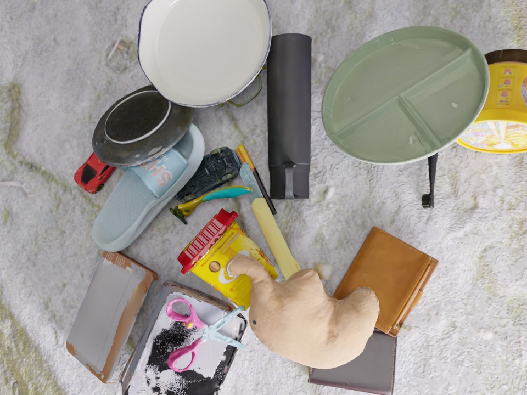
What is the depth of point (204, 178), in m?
0.785
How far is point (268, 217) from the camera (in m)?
0.761
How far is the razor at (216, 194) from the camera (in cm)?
78.2
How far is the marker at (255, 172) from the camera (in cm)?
79.7
